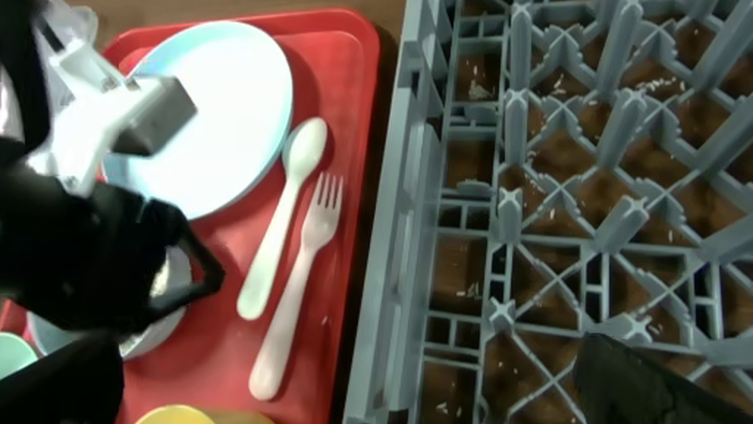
Give the two-axis move, ignoring depth, that centers the gripper on the red tray seen at (x=193, y=373). Roughly is fine.
Left 11 centimeters and down 19 centimeters

Left/right offset of the white fork seen at (x=319, y=226) with respect to the end effector? Roughly is fine.
Left 2 centimeters

